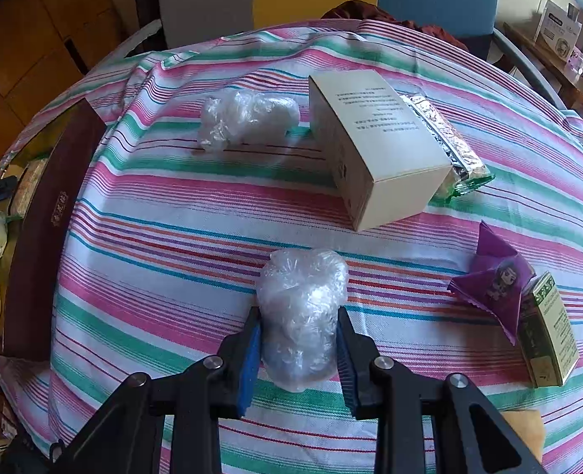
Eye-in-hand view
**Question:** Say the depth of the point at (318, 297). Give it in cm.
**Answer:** 10.7 cm

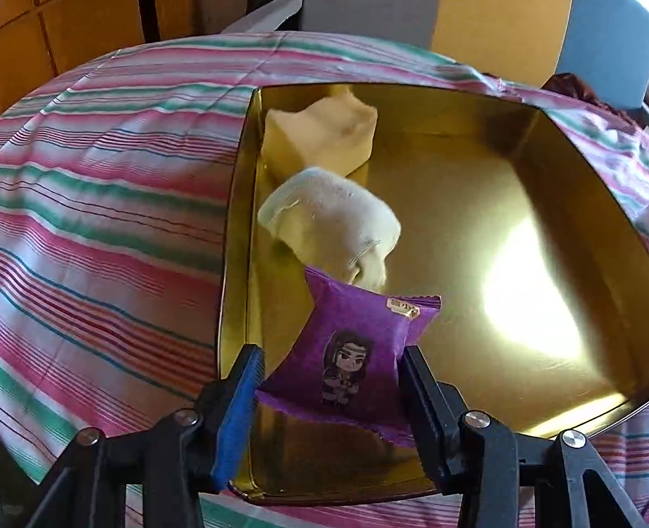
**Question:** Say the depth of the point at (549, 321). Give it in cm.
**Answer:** 18.9 cm

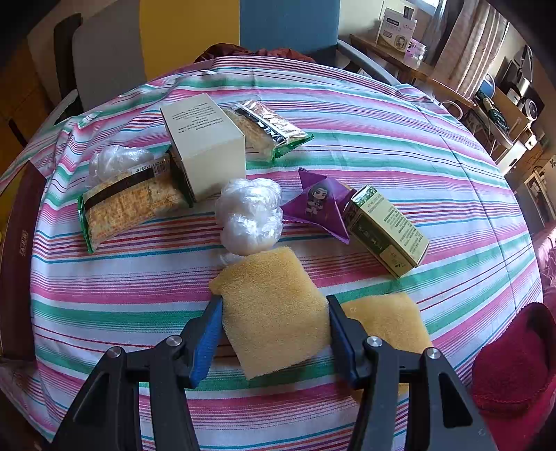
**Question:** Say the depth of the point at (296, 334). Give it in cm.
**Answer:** 9.5 cm

